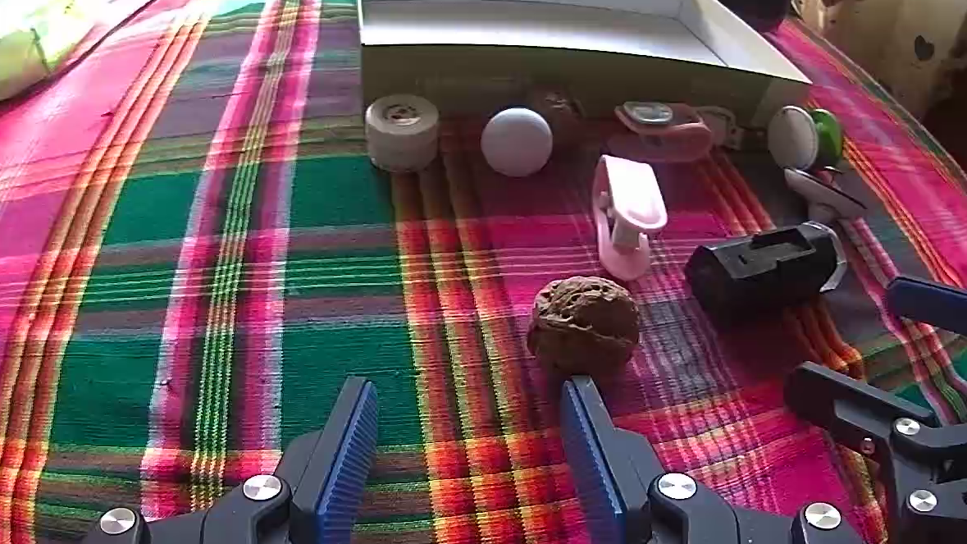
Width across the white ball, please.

2.6cm

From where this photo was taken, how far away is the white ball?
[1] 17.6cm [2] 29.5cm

[1]

